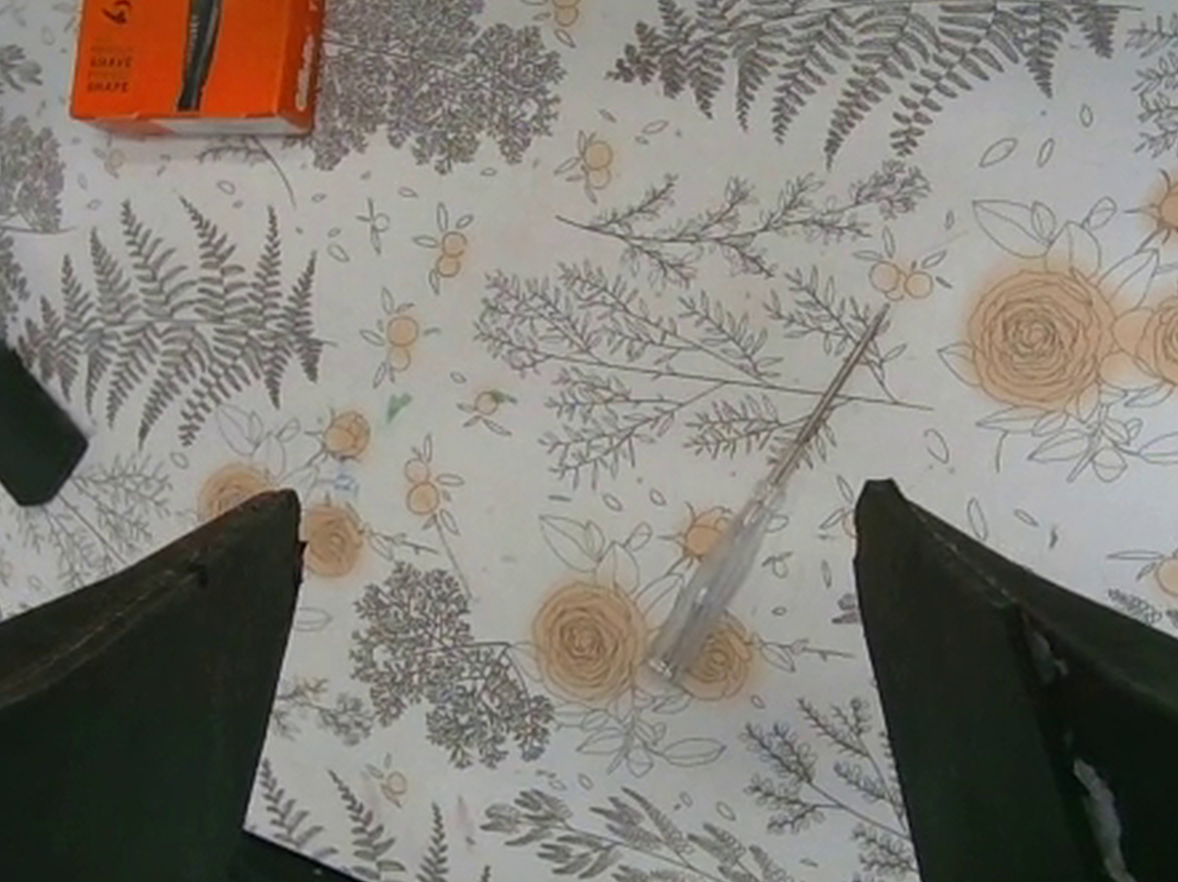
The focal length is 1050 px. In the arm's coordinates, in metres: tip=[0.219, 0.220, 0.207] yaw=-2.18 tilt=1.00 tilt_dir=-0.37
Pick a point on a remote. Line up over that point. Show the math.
Remote: pixel (3, 411)
Spot straight below the gripper: (801, 495)
Gap right in the image ≈ -0.321 m
Gap up in the image ≈ 0.032 m
Image right, in the arm's axes = (cos(yaw), sin(yaw)) = (cos(-2.18), sin(-2.18)) = (-0.572, -0.820)
Image up, in the arm's axes = (-sin(yaw), cos(yaw)) = (0.820, -0.572)
Move = gap right × image right + gap up × image up = -0.321 × (-0.572, -0.820) + 0.032 × (0.820, -0.572) = (0.210, 0.245) m
New position = tip + move = (0.219, 0.220) + (0.210, 0.245) = (0.429, 0.465) m
Distance to move = √(0.210² + 0.245²) = 0.323 m
Lined up already (within 0.02 m)? 0.323 ≥ 0.02, so no
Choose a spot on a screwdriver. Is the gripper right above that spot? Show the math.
Screwdriver: pixel (726, 571)
Spot straight below the gripper: (801, 495)
Gap right in the image ≈ -0.024 m
Gap up in the image ≈ -0.024 m
Image right, in the arm's axes = (cos(yaw), sin(yaw)) = (cos(-2.18), sin(-2.18)) = (-0.572, -0.820)
Image up, in the arm's axes = (-sin(yaw), cos(yaw)) = (0.820, -0.572)
Move = gap right × image right + gap up × image up = -0.024 × (-0.572, -0.820) + (-0.024) × (0.820, -0.572) = (-0.006, 0.033) m
New position = tip + move = (0.219, 0.220) + (-0.006, 0.033) = (0.213, 0.253) m
Distance to move = √((-0.006)² + 0.033²) = 0.034 m
Lined up (within 0.02 m)? 0.034 ≥ 0.02, so no
